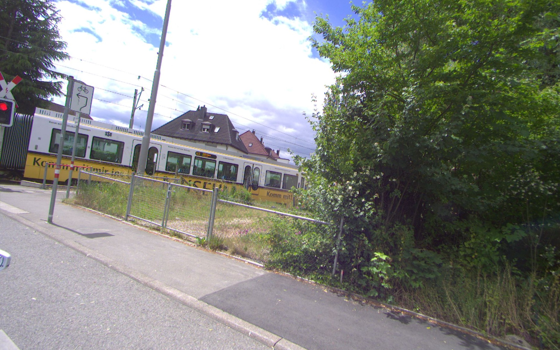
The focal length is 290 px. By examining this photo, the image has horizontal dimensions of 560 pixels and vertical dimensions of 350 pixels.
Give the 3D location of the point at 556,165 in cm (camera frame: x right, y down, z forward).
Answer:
(398, -24, 416)

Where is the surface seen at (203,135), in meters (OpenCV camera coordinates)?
(-11.13, -6.46, 41.07)

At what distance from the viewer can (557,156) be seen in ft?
13.8

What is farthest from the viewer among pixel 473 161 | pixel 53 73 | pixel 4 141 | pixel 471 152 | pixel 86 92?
pixel 53 73

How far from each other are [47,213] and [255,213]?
6798mm

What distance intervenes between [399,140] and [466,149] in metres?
1.23

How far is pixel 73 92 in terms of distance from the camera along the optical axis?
6210 millimetres

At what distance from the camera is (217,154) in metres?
19.3

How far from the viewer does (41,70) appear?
22799 mm

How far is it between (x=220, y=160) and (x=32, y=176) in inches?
382

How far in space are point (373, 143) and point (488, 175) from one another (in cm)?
304

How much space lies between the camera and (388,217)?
4.78 m

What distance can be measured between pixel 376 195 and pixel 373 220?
1.56 ft

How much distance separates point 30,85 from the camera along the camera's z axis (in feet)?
66.6

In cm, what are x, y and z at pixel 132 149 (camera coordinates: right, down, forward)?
(-955, -209, 1849)

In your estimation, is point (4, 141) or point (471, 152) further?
point (4, 141)

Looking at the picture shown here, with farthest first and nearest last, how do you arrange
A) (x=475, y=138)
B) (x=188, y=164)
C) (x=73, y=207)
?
1. (x=188, y=164)
2. (x=73, y=207)
3. (x=475, y=138)

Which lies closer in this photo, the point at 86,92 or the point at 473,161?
the point at 473,161

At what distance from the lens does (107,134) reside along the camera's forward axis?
15.6 m

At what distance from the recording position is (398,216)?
5.06 m

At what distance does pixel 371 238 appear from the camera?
14.6 feet

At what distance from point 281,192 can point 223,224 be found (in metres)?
14.1

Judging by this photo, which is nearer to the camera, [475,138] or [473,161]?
[473,161]
